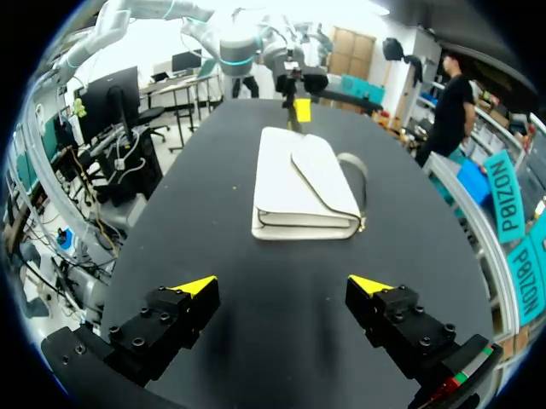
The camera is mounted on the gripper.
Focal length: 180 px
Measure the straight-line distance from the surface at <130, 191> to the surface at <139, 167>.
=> 21.5 cm
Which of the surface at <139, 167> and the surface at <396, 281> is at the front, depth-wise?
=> the surface at <396, 281>
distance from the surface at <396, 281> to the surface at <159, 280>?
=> 30.0 cm
